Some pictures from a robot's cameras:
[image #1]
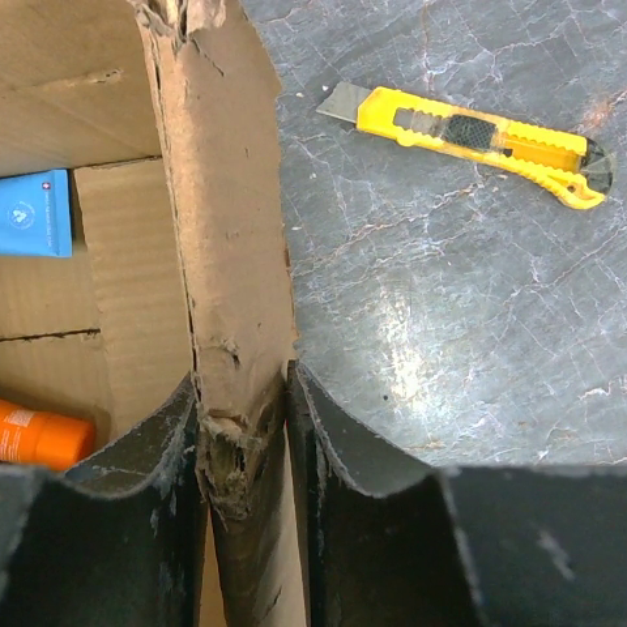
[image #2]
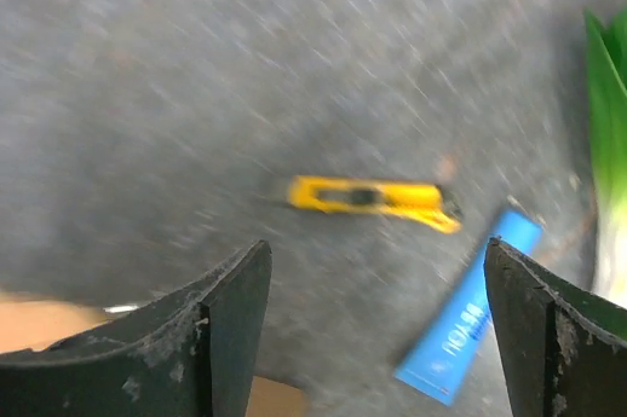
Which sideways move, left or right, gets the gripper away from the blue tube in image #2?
Left.

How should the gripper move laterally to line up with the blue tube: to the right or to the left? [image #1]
Left.

